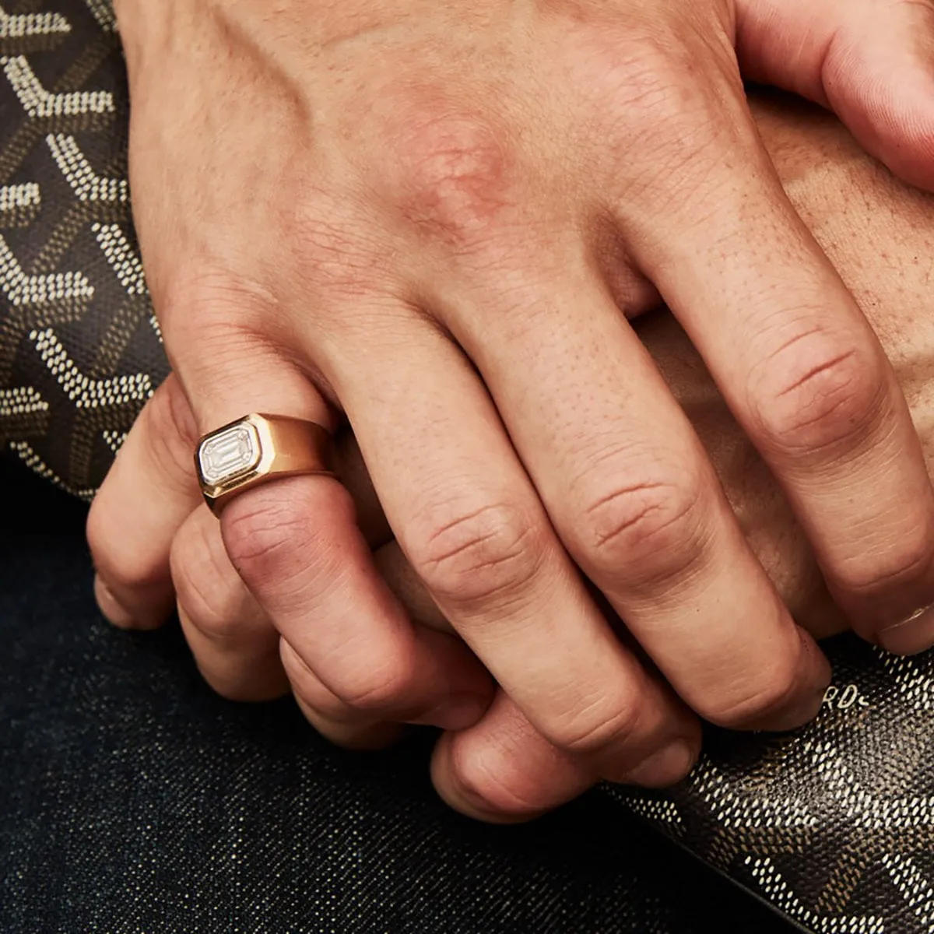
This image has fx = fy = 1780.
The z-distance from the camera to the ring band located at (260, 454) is 10 inches.
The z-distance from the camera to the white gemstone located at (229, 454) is 10 inches.
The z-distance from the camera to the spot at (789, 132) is 11 inches.
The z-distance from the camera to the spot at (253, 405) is 11 inches.
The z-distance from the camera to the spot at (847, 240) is 11 inches.
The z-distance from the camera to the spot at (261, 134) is 11 inches.
